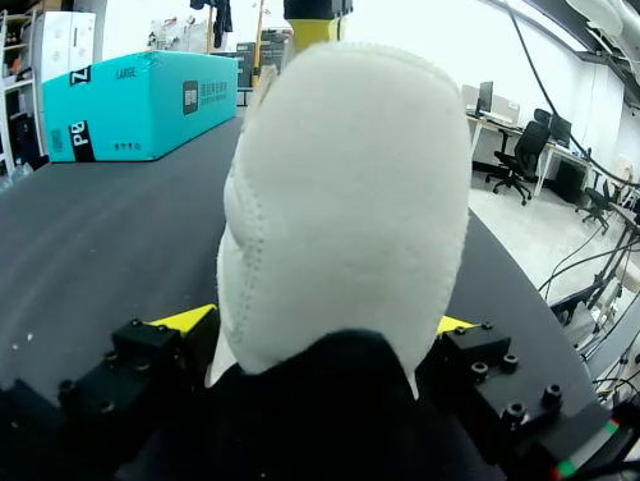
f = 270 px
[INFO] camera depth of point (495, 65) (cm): 238
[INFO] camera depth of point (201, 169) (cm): 30
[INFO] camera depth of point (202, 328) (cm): 9
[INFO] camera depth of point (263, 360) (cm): 7
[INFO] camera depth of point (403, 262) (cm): 6
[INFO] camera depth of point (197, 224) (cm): 20
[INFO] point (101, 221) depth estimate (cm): 18
